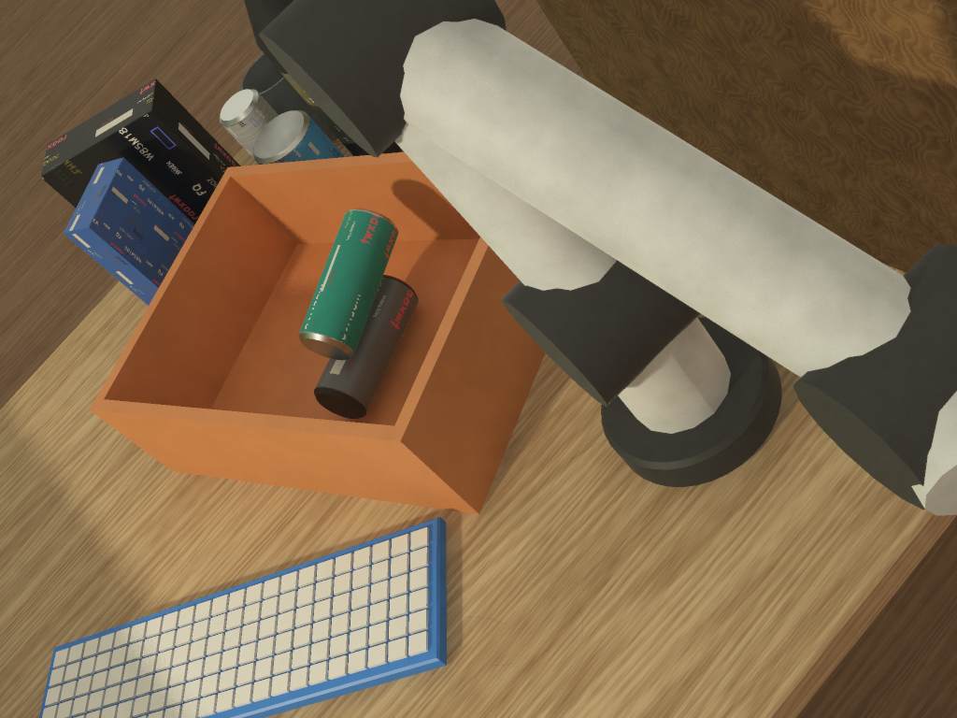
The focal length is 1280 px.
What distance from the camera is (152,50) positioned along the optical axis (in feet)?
13.097

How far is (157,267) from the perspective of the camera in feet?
4.498

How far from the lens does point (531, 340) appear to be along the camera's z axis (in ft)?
3.631

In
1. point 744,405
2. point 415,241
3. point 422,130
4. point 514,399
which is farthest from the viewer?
point 415,241

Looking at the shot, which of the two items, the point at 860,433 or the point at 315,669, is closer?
the point at 860,433

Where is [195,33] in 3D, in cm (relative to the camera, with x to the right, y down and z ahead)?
(-86.3, -99.4, 390.3)

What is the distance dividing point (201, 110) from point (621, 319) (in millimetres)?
2966

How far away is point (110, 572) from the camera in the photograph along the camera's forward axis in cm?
126.6

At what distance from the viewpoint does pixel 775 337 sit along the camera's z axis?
2.412 feet

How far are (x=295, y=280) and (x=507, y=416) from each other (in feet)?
1.283

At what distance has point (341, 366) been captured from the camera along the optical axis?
1171mm

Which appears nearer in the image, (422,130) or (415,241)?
(422,130)

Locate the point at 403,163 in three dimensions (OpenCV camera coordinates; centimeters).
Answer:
(-7.0, -18.2, 118.8)

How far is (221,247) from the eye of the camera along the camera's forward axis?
133.0 cm

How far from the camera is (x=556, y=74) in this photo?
0.760 metres

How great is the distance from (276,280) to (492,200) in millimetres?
618

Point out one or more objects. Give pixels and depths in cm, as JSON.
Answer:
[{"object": "can", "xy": [349, 284], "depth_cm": 114.7}]

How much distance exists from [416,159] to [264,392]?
532mm
